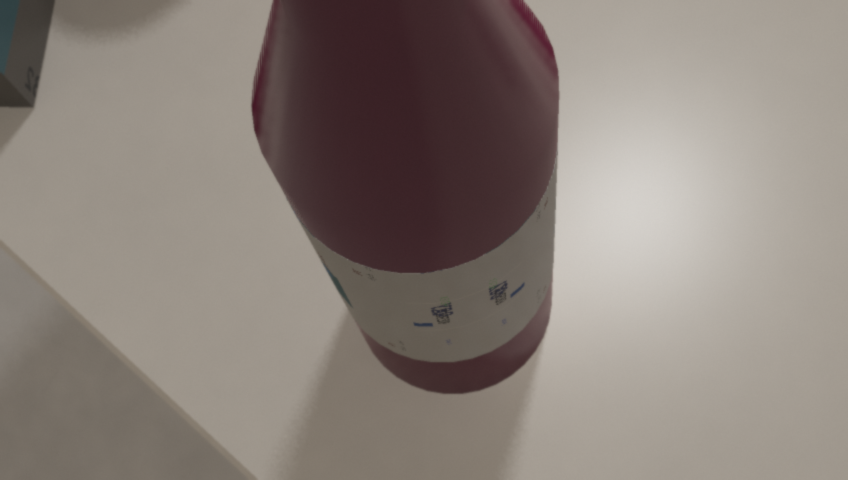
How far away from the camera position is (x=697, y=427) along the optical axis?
0.33 m

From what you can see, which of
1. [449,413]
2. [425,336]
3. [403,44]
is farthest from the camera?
[449,413]

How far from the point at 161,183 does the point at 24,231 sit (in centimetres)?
4.7

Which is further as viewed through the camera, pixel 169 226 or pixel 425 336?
pixel 169 226

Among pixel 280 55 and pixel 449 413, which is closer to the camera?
pixel 280 55

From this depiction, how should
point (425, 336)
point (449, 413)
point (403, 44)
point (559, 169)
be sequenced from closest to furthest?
point (403, 44) → point (425, 336) → point (449, 413) → point (559, 169)

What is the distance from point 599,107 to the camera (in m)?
0.37

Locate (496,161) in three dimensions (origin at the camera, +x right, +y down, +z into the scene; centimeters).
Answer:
(1.3, -1.4, 20.3)

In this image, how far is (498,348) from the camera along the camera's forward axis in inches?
11.92

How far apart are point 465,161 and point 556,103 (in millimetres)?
27

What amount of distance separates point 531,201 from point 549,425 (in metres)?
0.12

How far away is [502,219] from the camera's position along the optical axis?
0.721 ft

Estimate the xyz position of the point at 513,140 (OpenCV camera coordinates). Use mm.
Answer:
(16, -18, 203)

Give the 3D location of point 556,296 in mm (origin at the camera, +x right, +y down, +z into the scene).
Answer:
(40, 17, 346)

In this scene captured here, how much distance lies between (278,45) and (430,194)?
0.122 ft

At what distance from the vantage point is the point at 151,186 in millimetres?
372

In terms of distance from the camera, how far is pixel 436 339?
11.00 inches

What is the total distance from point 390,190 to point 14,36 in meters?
0.22

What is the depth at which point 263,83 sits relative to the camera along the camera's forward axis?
20.5 cm

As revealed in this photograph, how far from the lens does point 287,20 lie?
0.597 feet

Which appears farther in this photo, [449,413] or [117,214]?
[117,214]

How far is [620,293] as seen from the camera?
344mm

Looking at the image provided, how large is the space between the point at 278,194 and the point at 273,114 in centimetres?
16.4
